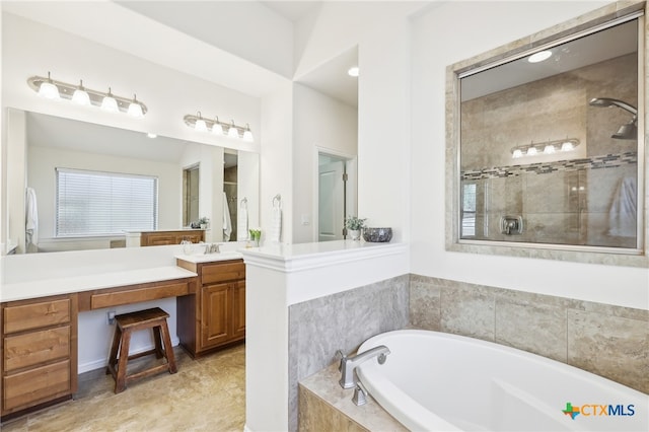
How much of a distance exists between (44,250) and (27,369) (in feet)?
2.81

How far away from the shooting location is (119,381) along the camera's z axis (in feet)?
6.83

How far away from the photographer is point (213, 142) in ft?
10.4

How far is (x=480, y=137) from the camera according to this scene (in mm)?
2023

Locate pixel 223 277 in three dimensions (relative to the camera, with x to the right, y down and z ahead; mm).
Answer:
(-963, 585, 2715)

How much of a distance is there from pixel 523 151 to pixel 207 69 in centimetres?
290

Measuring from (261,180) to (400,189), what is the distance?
6.50ft

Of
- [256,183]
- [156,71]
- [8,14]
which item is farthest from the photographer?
[256,183]

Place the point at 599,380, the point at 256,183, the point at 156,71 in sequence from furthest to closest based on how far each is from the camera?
the point at 256,183
the point at 156,71
the point at 599,380

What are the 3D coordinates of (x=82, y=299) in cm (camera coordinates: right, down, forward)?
(-169, 59, 199)

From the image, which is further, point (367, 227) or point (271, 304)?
point (367, 227)

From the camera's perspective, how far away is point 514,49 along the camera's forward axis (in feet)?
5.58

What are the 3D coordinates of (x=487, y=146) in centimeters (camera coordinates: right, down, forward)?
(117, -50, 204)

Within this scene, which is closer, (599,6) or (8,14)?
(599,6)

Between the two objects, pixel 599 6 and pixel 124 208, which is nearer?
pixel 599 6

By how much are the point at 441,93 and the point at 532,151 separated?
2.53 feet

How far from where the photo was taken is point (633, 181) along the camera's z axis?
4.75ft

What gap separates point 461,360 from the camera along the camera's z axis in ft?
5.38

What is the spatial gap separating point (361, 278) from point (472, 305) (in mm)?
747

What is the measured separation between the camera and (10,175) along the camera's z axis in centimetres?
206

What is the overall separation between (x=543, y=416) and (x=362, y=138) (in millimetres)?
1972

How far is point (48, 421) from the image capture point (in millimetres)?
1807

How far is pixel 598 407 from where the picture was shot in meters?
1.25
